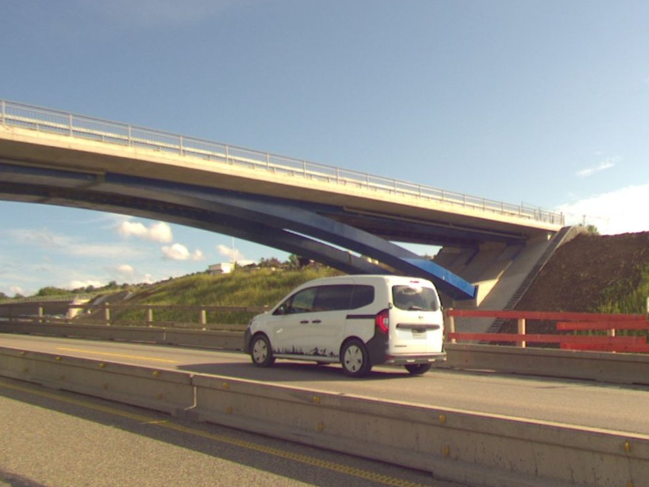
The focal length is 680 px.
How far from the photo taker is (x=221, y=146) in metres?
35.2

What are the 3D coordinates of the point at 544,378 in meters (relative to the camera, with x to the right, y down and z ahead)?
(4.07, 2.42, 12.12)

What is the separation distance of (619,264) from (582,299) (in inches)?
191

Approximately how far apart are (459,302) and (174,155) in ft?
83.3

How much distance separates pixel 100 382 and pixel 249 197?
97.4ft

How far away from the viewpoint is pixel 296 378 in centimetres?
1197

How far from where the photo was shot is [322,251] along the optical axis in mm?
49010

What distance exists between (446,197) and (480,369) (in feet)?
125

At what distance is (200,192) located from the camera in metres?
37.1

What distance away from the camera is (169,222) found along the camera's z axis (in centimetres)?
4292

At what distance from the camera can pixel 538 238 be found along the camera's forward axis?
5697 centimetres

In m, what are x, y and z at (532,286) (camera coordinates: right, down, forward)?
(16.04, 3.22, 50.93)

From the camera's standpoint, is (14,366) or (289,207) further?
(289,207)

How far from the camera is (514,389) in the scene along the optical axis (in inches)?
400

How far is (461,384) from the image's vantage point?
10926mm

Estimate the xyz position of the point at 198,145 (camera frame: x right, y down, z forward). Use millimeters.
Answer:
(-5895, -4545, 34491)

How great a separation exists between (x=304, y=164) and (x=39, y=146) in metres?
13.8

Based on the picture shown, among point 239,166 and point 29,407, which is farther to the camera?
point 239,166

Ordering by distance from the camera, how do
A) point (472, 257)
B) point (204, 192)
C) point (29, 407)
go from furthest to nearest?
point (472, 257), point (204, 192), point (29, 407)

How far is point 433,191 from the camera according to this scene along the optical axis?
4625 centimetres

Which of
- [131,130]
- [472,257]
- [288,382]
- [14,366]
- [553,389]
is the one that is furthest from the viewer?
[472,257]

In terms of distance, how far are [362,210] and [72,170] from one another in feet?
58.2

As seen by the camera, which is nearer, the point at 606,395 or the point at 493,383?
the point at 606,395
